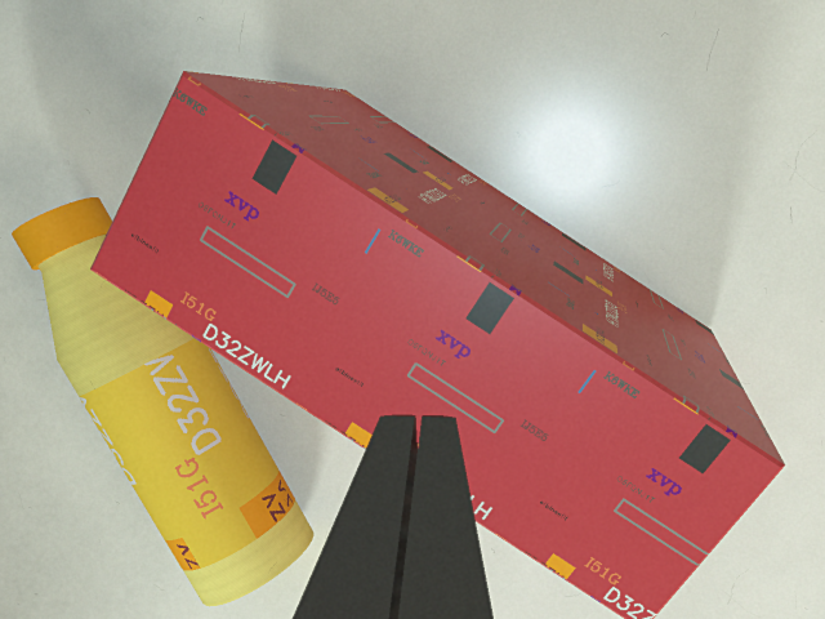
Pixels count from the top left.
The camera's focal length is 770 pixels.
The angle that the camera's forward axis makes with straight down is 19 deg.
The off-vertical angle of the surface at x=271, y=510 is 20 deg.
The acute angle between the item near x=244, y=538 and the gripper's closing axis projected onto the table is 63 deg.
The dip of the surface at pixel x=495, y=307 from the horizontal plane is 0 deg.
